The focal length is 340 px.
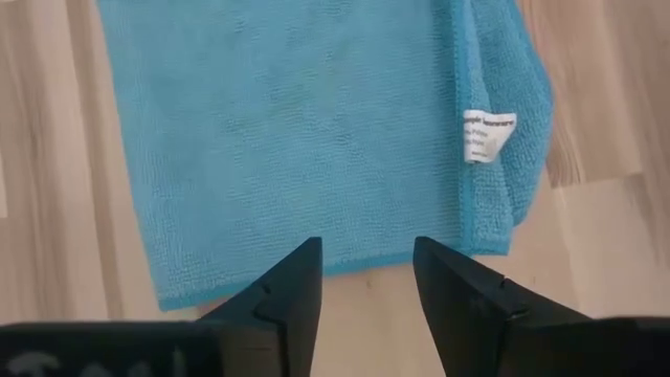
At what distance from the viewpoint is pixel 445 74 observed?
0.540ft

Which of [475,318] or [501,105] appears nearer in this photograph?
[475,318]

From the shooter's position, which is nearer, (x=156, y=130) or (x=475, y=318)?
(x=475, y=318)

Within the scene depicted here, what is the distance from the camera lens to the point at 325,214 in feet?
0.533

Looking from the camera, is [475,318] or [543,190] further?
[543,190]

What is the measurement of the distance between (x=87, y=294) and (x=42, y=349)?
16.1cm

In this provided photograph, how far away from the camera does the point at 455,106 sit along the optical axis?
0.536 ft

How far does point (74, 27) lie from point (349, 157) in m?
0.156

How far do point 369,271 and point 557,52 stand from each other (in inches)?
5.53

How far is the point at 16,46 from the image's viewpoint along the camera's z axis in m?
0.173

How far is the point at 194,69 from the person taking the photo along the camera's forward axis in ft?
0.555

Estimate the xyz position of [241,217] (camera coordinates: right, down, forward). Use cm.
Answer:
(-4.6, 1.3, 16.3)

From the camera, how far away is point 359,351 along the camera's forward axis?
158 mm

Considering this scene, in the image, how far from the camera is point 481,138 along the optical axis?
0.494 ft

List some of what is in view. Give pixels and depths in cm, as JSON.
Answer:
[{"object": "white care tag", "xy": [487, 133], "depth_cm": 15.0}]

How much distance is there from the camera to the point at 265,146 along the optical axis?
16.5cm

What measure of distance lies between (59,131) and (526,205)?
0.761ft

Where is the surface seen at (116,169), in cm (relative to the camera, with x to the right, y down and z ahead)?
(-10.9, -1.0, 16.7)
